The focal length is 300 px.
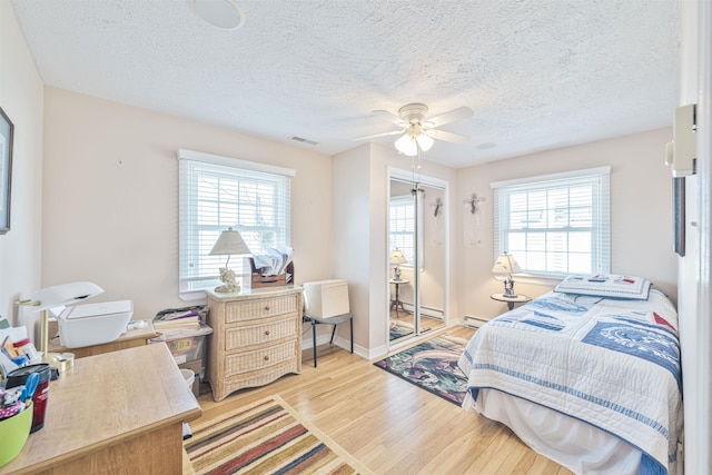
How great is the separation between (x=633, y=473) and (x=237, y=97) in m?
3.45

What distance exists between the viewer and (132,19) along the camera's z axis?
1551 millimetres

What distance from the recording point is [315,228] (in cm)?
380

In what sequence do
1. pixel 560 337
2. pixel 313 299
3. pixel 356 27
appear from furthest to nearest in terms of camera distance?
pixel 313 299 > pixel 560 337 > pixel 356 27

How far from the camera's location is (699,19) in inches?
15.4

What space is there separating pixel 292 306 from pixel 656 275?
3.74m

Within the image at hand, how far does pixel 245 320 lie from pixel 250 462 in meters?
1.11

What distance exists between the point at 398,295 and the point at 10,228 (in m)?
4.06

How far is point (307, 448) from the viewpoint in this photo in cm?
196

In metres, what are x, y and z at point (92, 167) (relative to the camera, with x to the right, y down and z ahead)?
(-2.09, -0.56, 2.39)

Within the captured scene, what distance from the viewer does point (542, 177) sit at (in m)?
3.81

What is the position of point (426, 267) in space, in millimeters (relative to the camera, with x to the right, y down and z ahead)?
(1105, 470, 4691)

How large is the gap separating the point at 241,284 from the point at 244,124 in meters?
1.63

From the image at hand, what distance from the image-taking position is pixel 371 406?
8.01ft

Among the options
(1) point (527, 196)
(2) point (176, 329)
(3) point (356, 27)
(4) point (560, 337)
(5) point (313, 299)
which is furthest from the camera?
(1) point (527, 196)

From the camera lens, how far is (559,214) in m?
3.77

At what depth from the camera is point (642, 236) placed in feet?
10.4

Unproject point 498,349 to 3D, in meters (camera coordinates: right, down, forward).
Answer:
(1.02, 0.80, 2.14)

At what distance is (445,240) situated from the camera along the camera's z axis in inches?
177

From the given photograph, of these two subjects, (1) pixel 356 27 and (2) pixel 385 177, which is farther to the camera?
(2) pixel 385 177

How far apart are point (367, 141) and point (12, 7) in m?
2.65

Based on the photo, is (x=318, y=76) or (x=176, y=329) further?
(x=176, y=329)

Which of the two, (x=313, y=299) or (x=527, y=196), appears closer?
(x=313, y=299)
